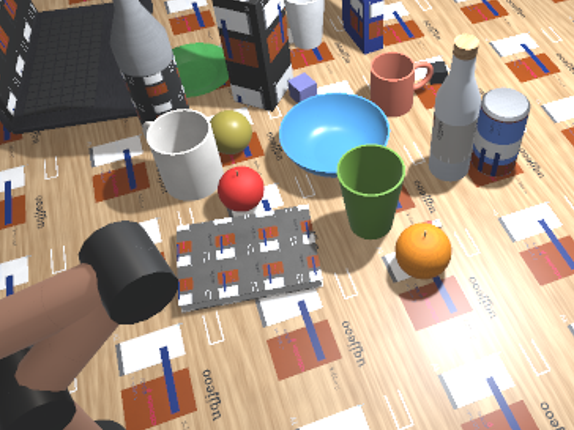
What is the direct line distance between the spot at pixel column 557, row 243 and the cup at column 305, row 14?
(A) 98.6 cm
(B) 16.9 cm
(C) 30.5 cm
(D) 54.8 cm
(D) 54.8 cm
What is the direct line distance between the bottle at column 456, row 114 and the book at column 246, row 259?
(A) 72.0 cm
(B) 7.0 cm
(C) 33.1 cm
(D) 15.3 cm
(C) 33.1 cm
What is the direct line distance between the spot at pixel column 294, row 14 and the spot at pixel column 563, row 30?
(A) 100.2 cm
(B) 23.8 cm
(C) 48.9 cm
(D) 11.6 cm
(C) 48.9 cm
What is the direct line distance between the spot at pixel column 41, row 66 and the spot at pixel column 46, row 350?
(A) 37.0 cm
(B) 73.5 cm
(B) 73.5 cm
